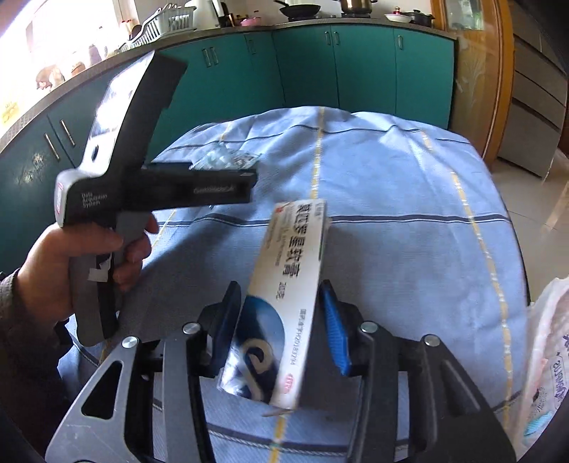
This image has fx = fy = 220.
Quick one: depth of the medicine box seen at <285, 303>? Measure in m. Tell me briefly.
0.10m.
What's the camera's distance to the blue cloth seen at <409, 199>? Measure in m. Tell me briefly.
The camera is 0.18m from the blue cloth seen at <409, 199>.
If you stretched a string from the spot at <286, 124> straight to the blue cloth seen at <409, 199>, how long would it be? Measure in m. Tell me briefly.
I get 0.22m.
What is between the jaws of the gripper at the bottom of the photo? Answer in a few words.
A white and dark blue package
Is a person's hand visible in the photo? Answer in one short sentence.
Yes, a person's hand is visible on the left.
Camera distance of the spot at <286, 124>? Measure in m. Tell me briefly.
Looks like 0.30m.
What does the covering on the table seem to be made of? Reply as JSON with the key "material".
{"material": "fabric"}
